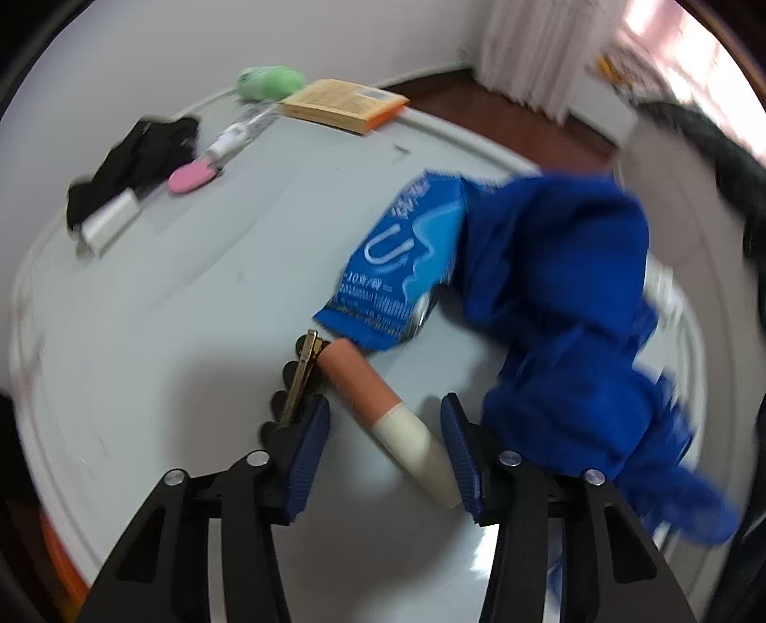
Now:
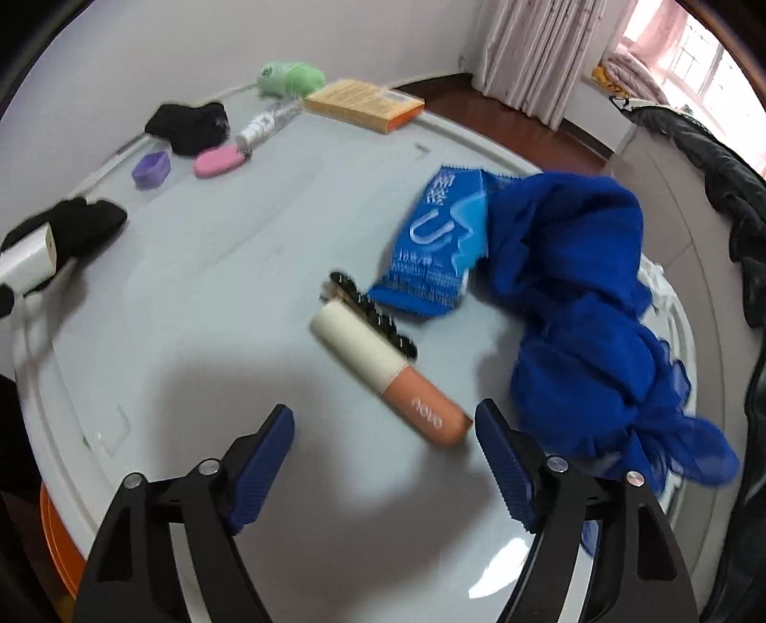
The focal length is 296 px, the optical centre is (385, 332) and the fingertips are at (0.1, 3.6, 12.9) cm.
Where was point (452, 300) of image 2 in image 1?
[399, 330]
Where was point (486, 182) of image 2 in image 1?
[465, 190]
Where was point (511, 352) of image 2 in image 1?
[485, 386]
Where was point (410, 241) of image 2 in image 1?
[363, 260]
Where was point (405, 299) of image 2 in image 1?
[351, 325]
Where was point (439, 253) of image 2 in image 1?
[391, 276]
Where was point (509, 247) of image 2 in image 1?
[485, 266]
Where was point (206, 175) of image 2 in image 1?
[179, 192]
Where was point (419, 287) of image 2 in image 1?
[366, 313]
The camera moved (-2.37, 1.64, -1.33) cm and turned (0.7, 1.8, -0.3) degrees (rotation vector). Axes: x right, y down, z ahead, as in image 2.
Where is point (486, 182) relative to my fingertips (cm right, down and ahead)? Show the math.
Match in image 1: (465, 190)
Lens distortion: too large to triangulate
Depth by eye ≈ 15.5 cm
Right of the camera ≈ 6.1 cm
Down from the camera ≈ -9.1 cm
Offset = (right, down, depth) − fingertips = (6.1, -9.1, 15.5) − (0.1, 3.6, 12.9) = (6.0, -12.7, 2.6) cm
Would the fingertips close on that exact spot? no
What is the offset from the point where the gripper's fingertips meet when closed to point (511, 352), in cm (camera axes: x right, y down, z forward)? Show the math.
Match in image 1: (485, 386)
Lens distortion: small
Corrected for the turn = (485, 386) rotated by (-0.7, -1.8, 0.3) degrees = (475, 390)
Parallax in y = 390 − 352 = 38 px
Pixels from centre = 390 − 332 = 58 px
Depth = (focal length × move down − pixels from centre × move ahead) ÷ parallax = (296 × 1.64 − 58 × (-1.33)) ÷ 38 = (485.44 − (-77.14)) ÷ 38 = 562.58 ÷ 38 = 14.8 cm
Right of the camera ≈ 6.7 cm
Down from the camera ≈ 1.0 cm
Offset = (right, down, depth) − fingertips = (6.7, 1.0, 14.8) − (0.1, 3.6, 12.9) = (6.6, -2.6, 1.9) cm
Would the fingertips close on that exact spot? no
